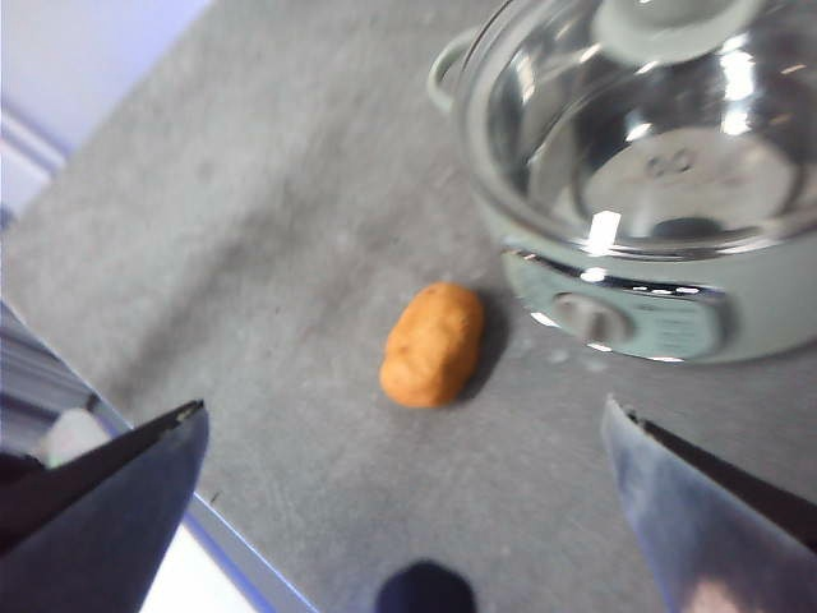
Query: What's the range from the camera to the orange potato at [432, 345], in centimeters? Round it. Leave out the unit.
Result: 37
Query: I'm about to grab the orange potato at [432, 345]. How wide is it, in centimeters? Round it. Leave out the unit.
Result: 6
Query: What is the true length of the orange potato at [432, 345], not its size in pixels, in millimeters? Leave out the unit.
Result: 87
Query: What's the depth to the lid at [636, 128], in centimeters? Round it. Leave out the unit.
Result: 41
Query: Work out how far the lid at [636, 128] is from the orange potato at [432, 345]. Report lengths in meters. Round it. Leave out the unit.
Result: 0.21
